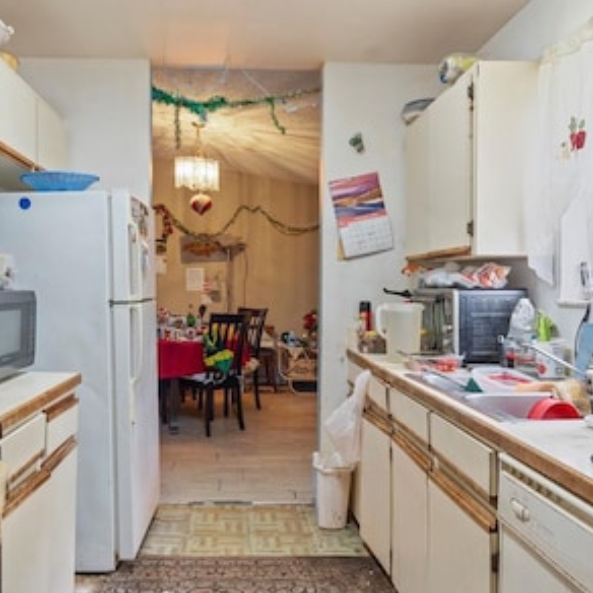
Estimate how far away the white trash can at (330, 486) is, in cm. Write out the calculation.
Opposite edges: (332, 457), (332, 529)
Actual span ≈ 36.3 cm
Span in pixels = 529 − 457 = 72 px
Focal length ≈ 590 px
Depth = focal length × actual span / span in pixels = 590 × 36.3 / 72 = 297.5 cm
